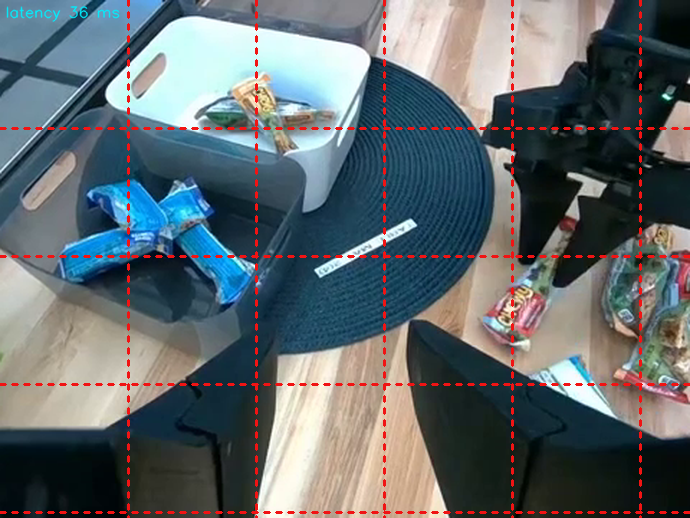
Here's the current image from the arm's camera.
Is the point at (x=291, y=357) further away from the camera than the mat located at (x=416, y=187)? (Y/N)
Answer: N
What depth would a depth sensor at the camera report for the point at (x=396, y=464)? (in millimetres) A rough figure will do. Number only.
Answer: 295
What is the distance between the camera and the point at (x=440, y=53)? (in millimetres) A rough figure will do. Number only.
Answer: 547
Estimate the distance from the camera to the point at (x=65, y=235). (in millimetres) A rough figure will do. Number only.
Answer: 353
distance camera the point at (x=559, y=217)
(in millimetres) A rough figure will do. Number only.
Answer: 378
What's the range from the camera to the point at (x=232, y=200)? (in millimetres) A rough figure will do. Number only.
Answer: 391
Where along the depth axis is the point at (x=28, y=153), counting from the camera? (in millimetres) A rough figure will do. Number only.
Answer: 415
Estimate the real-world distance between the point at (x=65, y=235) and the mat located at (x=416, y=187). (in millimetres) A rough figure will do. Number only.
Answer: 299
